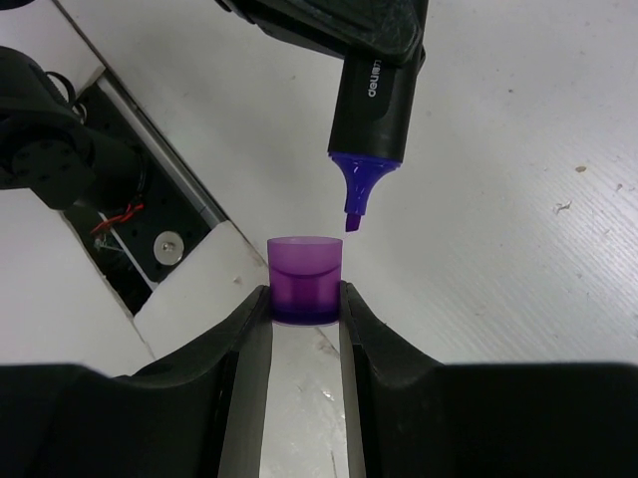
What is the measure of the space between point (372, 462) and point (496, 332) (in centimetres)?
22.8

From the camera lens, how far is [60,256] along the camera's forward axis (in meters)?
0.38

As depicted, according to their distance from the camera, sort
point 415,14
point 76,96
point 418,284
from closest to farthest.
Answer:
point 415,14 → point 418,284 → point 76,96

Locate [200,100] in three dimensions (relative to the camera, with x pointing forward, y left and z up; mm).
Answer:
(345, 105, 125)

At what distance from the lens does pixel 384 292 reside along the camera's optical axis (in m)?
0.29

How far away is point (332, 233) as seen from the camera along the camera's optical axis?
0.30 m

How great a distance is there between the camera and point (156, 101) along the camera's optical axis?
35.8 centimetres

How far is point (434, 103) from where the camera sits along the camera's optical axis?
0.937ft

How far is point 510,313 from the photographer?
0.26 metres

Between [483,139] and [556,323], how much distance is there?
0.13 meters

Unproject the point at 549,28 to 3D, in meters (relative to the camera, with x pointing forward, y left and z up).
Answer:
(0.267, -0.157, 0.146)

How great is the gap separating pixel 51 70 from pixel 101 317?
257mm

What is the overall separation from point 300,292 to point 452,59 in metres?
0.23

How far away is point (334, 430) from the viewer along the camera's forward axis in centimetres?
28.6

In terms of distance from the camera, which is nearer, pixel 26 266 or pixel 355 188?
pixel 355 188

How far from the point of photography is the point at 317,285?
13.9cm

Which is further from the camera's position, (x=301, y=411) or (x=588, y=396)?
(x=301, y=411)
